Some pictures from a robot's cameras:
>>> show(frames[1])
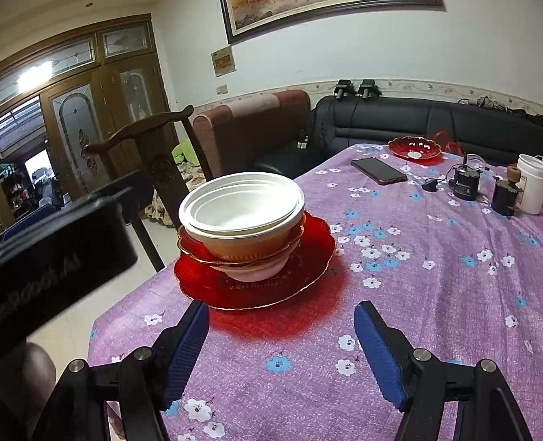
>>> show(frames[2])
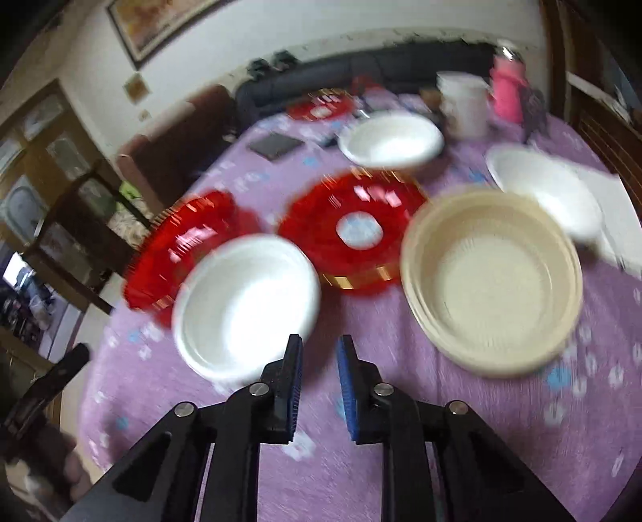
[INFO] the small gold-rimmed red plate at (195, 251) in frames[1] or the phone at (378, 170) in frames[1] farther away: the phone
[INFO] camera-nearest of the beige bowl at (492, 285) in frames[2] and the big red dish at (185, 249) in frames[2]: the beige bowl
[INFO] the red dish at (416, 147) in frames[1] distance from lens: 0.647 m
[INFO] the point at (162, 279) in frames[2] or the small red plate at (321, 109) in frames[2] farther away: the small red plate at (321, 109) in frames[2]
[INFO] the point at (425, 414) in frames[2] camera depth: 0.067 m
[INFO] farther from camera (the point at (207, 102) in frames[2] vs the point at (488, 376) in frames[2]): the point at (207, 102) in frames[2]
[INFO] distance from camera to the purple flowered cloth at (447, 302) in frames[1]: 0.222 m
